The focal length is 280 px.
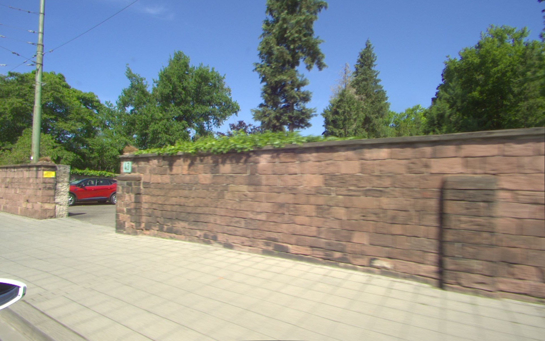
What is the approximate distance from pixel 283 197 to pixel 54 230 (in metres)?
7.28

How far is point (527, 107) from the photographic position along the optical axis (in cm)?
2113

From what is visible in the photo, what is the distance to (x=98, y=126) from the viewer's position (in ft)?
115

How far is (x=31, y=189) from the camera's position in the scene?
10563 mm

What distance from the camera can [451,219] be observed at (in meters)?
3.58

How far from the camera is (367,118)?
24.5 meters

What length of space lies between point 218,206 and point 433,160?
4.02 m

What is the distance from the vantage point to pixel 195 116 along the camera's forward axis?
3168cm

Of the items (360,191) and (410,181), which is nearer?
(410,181)

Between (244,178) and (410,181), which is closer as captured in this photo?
(410,181)

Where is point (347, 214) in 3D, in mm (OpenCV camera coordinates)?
(1188, 592, 4434)

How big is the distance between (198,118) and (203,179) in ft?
89.6

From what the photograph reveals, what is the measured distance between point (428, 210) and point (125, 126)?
3707 cm

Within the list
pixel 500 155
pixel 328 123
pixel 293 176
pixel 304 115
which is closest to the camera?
pixel 500 155

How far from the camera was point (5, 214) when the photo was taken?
10995 mm

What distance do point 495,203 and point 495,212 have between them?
0.33 feet

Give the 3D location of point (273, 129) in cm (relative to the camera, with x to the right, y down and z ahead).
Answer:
(1, -198, 1230)

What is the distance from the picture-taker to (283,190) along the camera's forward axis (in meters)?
5.08

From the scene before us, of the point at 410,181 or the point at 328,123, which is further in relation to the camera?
the point at 328,123

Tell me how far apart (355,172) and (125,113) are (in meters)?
33.1

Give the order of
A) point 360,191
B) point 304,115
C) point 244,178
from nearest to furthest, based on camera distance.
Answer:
point 360,191
point 244,178
point 304,115

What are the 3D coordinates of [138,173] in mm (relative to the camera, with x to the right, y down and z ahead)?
(-3584, -62, 7463)

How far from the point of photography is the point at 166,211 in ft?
22.3
